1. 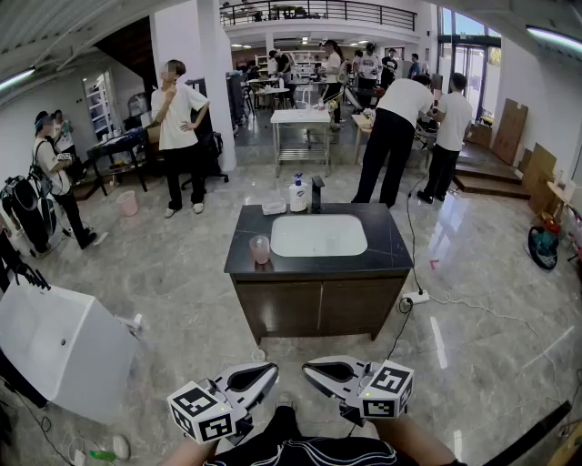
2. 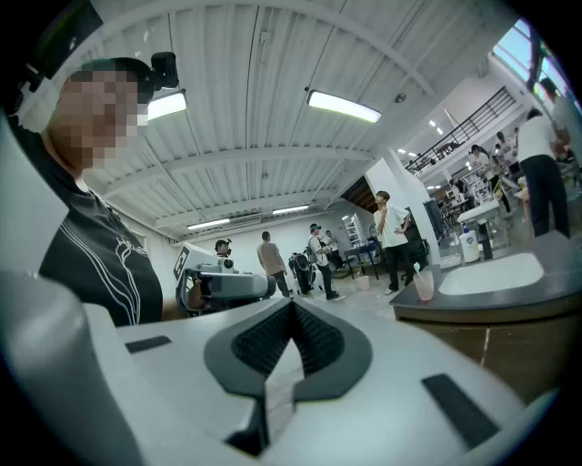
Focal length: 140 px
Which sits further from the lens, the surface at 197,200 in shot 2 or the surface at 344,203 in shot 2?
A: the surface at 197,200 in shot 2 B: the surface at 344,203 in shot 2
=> B: the surface at 344,203 in shot 2
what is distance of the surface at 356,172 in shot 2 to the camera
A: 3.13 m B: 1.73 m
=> A: 3.13 m
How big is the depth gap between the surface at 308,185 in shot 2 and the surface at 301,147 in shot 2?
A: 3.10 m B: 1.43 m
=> B: 1.43 m
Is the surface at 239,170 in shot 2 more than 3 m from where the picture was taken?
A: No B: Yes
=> A: No
